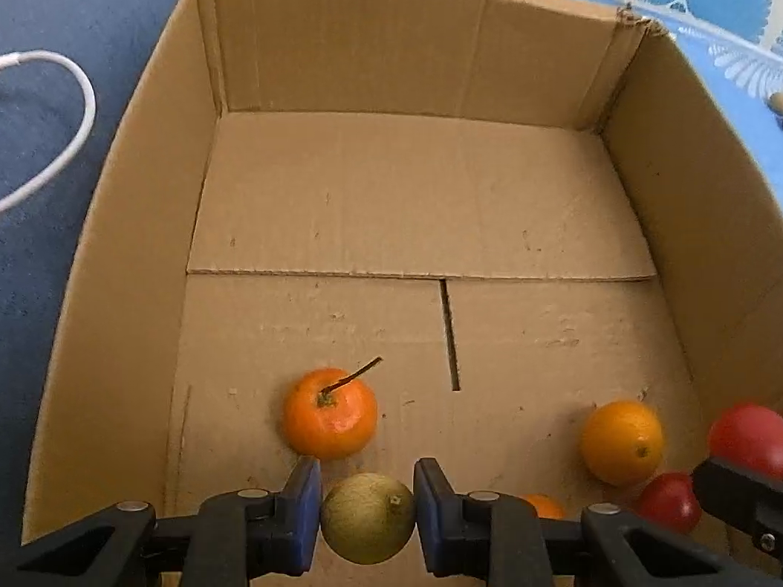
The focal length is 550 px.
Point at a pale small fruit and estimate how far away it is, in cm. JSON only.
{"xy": [366, 516], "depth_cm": 12.4}
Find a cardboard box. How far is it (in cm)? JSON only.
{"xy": [502, 194], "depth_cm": 31.9}
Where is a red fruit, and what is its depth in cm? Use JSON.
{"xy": [754, 438], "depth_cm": 13.7}
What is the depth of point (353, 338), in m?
0.269
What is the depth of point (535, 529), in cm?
9.0
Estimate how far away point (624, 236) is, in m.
0.306
